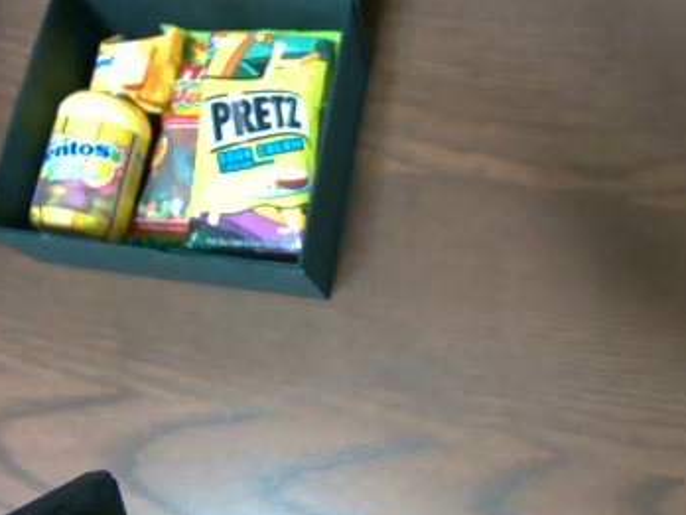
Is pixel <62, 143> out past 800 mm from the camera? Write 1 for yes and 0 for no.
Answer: 0
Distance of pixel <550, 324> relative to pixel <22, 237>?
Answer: Roughly 333 mm.
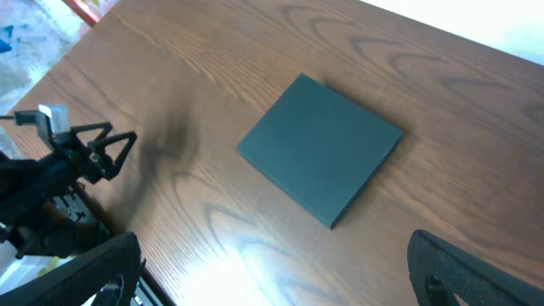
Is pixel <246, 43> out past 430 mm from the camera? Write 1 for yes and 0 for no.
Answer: 1
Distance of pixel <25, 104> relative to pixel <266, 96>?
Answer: Roughly 724 mm.
